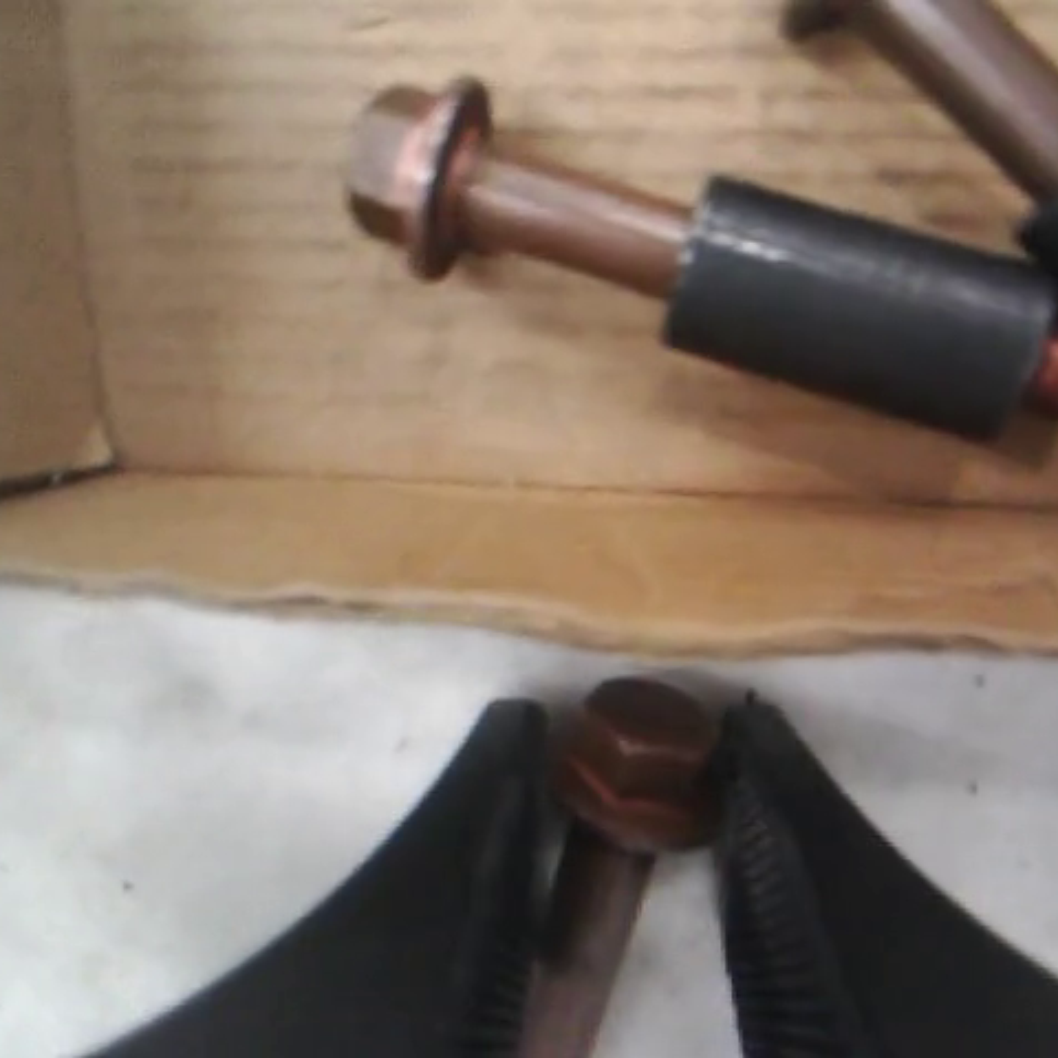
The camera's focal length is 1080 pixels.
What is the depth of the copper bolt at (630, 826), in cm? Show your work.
Actual span ≈ 3.5 cm
Edge pixels: (609, 994), (650, 682)
Apparent span = √((650 - 609)² + (994 - 682)²) = 315 px
Distance = focal length · actual span / apparent span = 1080 · 3.5 / 315 = 12.0 cm
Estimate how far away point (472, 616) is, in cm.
9.1
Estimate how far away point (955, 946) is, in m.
0.07
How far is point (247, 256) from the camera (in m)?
0.12
